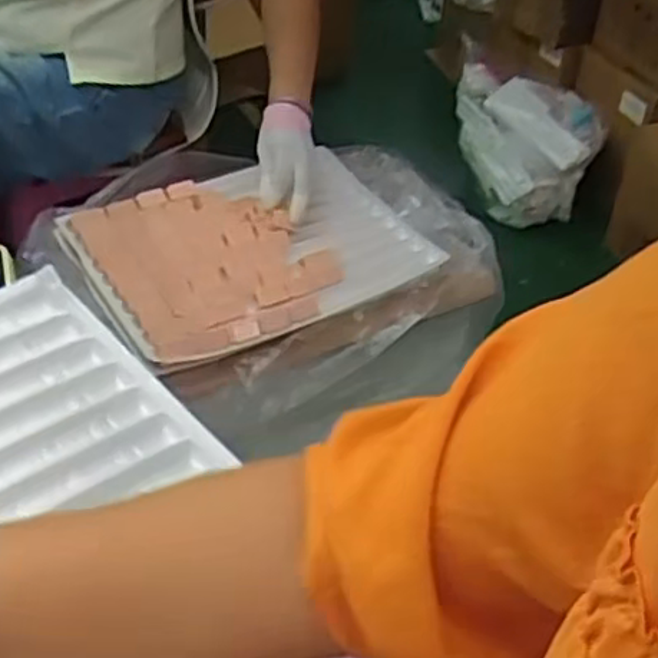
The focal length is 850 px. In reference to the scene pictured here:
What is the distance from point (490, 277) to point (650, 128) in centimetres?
106.7

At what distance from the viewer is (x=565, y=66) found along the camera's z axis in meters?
2.17

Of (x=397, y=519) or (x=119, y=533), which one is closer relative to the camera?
(x=397, y=519)

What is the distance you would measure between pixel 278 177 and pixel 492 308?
0.32 metres

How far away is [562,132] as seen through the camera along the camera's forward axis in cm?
204.0

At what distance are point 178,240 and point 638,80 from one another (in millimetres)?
1356

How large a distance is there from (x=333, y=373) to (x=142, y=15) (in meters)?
0.57

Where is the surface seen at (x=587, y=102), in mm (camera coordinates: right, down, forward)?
(629, -552, 2074)

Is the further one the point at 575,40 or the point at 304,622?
the point at 575,40

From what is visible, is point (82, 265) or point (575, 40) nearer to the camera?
point (82, 265)

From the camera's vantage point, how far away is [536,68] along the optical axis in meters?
2.21

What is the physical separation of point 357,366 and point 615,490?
76.5 cm

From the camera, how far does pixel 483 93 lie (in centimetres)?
210.7

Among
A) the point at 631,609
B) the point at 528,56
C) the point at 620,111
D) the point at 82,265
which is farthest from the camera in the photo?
the point at 528,56

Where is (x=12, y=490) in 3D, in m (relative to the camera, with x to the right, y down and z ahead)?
(-0.189, 0.097, 0.513)

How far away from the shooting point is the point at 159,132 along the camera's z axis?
4.200 feet

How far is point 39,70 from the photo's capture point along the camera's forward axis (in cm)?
111.5

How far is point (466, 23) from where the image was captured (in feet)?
8.30

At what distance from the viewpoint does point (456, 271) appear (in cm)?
106.2

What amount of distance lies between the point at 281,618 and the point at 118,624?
0.07m

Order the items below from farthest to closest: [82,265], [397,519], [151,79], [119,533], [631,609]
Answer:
[151,79], [82,265], [119,533], [397,519], [631,609]

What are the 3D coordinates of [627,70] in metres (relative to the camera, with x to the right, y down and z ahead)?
(0.696, -0.602, 1.984)

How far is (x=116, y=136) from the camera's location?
1218 mm
